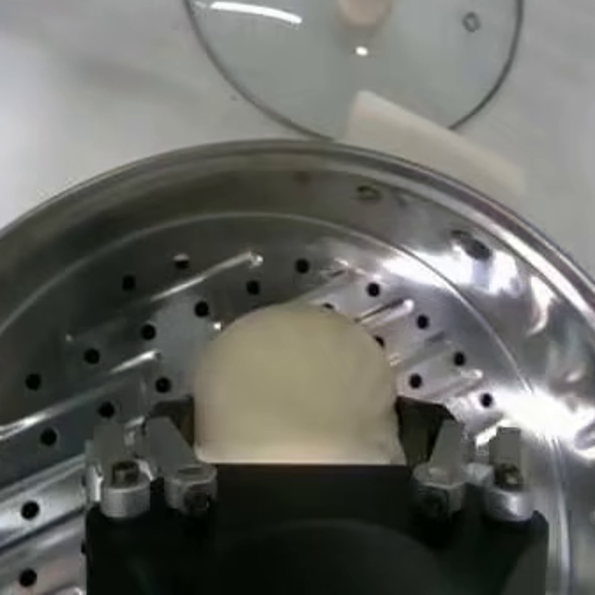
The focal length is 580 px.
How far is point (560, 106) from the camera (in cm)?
47.2
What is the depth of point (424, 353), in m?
0.259
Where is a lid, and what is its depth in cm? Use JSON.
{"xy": [323, 20], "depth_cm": 44.5}
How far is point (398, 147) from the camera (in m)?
0.437
